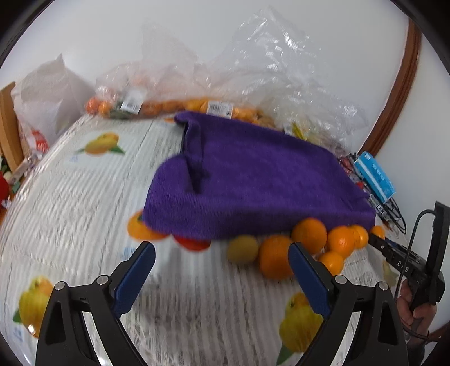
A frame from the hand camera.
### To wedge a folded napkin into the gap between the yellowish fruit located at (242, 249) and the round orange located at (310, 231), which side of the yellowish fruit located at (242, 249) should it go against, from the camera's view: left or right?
right

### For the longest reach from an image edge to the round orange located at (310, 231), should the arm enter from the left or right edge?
left

